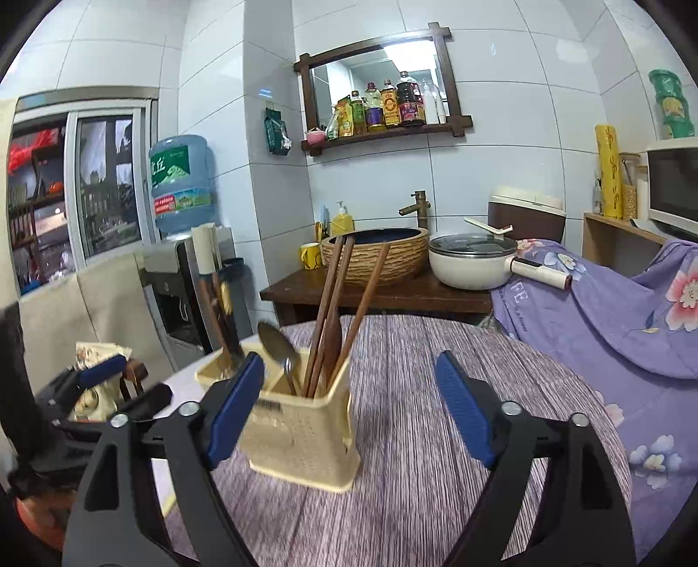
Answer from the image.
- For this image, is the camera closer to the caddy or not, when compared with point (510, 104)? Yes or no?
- Yes
